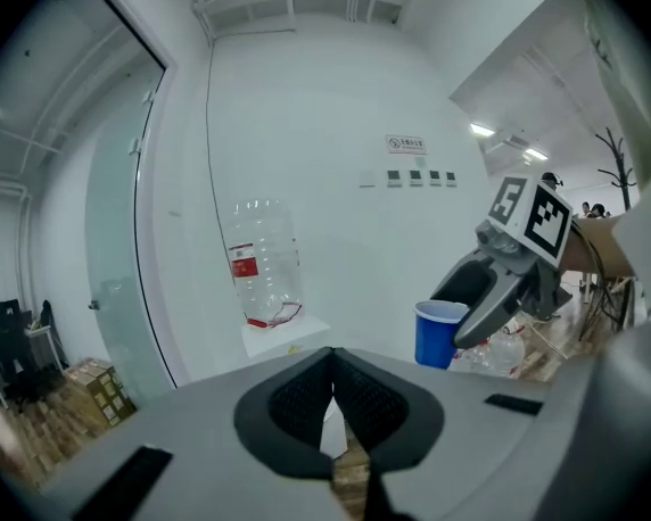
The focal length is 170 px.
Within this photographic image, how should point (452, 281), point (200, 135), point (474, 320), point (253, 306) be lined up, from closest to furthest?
1. point (474, 320)
2. point (452, 281)
3. point (253, 306)
4. point (200, 135)

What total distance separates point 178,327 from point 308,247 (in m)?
0.730

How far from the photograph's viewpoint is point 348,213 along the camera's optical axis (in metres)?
0.828

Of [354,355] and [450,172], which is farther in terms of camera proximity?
[450,172]

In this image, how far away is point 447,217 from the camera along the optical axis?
0.874 meters

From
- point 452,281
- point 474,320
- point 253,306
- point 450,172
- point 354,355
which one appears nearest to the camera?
point 354,355

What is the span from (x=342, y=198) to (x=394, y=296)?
57.8cm

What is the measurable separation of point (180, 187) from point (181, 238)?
287 mm

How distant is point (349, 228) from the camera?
0.833 metres

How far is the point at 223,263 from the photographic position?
78.1cm

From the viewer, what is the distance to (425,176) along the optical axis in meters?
0.850

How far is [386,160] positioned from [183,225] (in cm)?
113.3

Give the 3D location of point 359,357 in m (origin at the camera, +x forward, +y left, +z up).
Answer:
(0.092, -0.020, -0.058)

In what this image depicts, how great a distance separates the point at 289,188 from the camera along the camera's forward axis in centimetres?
79.8

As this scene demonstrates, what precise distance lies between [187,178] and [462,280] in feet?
3.897

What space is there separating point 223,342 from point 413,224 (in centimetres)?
121.5

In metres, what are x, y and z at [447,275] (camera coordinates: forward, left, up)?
(0.224, -0.182, -0.022)

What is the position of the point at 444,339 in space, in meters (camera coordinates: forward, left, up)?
(0.158, -0.133, -0.088)

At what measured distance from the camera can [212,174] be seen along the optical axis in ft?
2.482

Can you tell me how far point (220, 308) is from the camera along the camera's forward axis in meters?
0.787

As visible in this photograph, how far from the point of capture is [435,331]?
0.164 m

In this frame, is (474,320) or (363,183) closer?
(474,320)

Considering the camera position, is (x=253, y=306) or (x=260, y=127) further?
(x=260, y=127)
